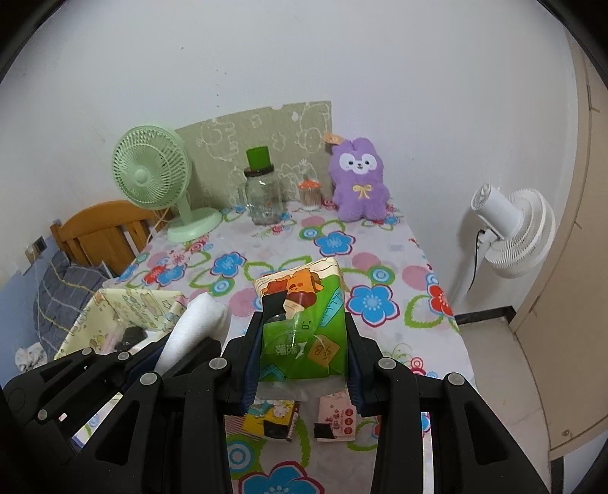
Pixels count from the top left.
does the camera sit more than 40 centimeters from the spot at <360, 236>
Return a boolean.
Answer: True
